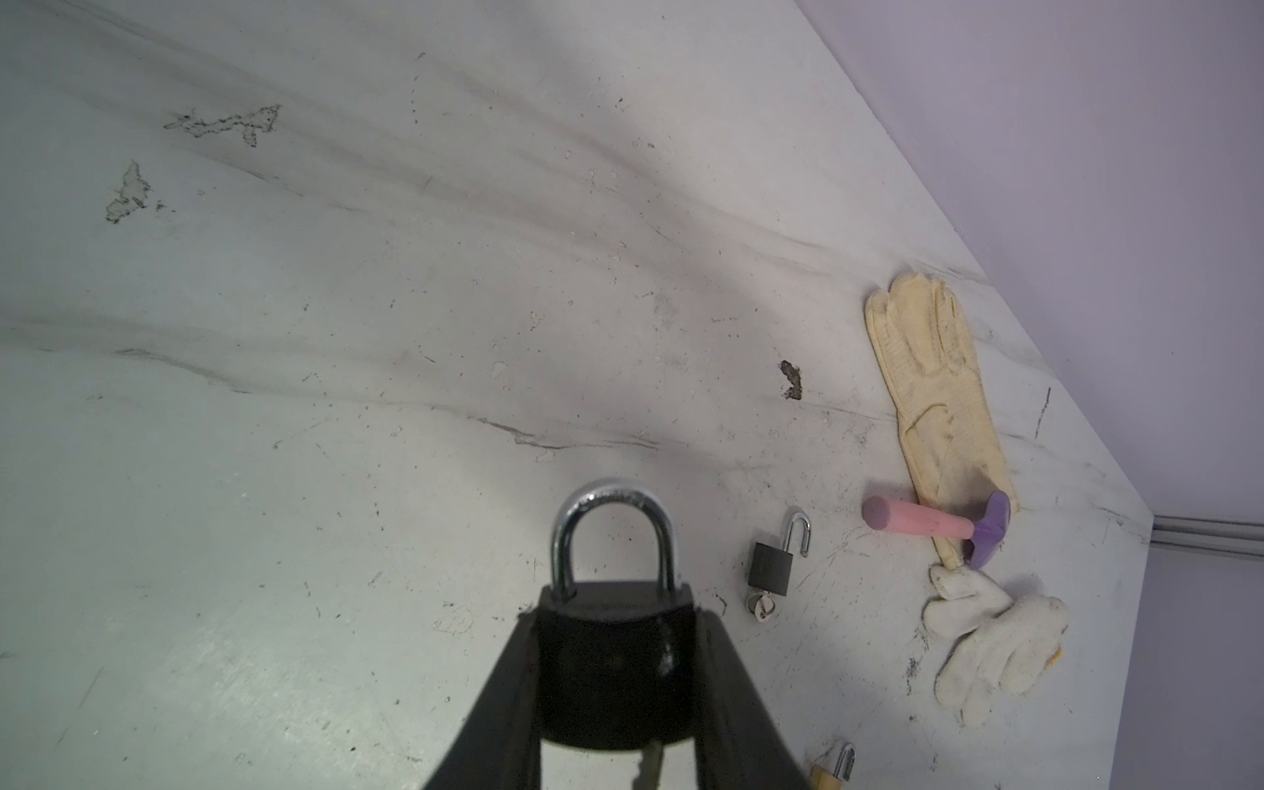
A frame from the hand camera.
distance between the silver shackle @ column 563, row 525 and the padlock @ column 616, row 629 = 2.1 centimetres
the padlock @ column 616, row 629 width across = 3.1 centimetres
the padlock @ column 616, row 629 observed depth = 8.2 centimetres
